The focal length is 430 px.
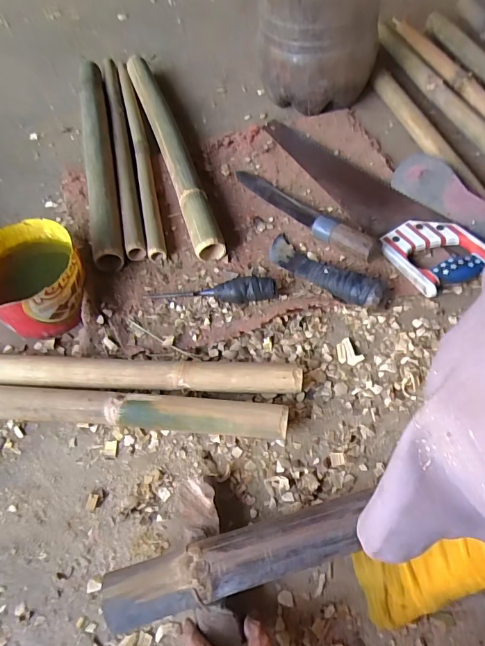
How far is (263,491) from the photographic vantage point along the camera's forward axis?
0.503 m

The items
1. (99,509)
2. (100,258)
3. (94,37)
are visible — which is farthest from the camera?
(94,37)

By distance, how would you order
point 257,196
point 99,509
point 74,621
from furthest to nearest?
point 257,196
point 99,509
point 74,621

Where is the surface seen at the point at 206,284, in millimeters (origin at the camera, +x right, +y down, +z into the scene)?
(-56, -60, 663)

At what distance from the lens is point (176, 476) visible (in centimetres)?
51.8

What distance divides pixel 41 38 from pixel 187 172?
82.7 centimetres

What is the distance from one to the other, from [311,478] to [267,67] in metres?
0.747

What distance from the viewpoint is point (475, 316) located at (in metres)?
0.146

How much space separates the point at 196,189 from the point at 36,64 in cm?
68.4

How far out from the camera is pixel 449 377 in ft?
0.493

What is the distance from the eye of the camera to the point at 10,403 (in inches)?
21.08

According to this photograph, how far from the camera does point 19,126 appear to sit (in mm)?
928

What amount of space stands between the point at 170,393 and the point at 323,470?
0.214 metres

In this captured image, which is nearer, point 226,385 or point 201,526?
point 201,526

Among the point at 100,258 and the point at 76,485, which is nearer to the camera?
the point at 76,485

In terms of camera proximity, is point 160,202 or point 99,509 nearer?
point 99,509

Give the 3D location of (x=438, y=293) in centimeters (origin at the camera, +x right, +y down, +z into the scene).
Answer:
(28.2, -4.3, 61.3)

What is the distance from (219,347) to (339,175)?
0.393 m

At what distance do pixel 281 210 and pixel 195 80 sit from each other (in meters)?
0.514

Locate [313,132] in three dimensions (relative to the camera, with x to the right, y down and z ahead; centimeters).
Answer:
(13.9, -37.6, 83.8)

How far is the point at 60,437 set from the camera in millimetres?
551

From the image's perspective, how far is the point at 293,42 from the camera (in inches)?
30.00

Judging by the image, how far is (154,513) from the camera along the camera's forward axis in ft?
1.622
